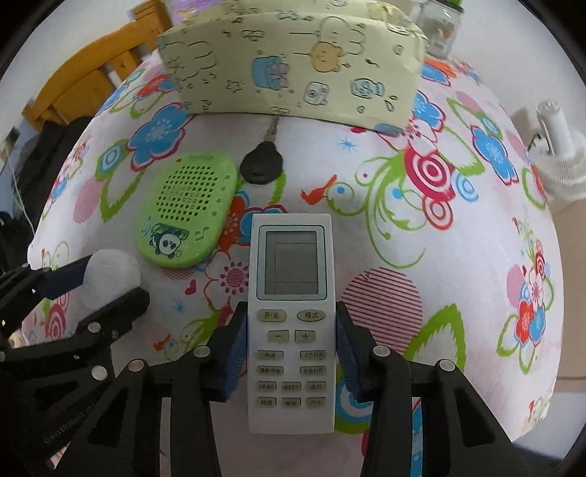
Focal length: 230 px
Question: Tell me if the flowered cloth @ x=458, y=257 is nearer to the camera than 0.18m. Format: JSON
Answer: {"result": true}

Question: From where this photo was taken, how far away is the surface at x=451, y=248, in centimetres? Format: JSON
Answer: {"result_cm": 13.4}

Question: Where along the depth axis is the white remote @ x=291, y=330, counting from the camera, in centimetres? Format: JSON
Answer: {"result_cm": 10.2}

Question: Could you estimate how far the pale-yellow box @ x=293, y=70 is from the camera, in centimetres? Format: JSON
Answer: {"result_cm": 12.0}

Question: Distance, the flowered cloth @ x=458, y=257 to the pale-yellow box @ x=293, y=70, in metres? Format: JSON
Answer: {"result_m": 0.178}

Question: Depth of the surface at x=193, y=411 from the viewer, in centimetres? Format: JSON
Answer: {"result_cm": 4.6}

